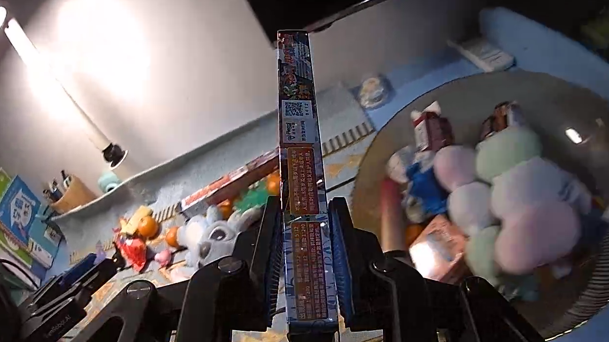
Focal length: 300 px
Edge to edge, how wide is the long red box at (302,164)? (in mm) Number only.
17
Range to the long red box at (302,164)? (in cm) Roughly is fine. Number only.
12
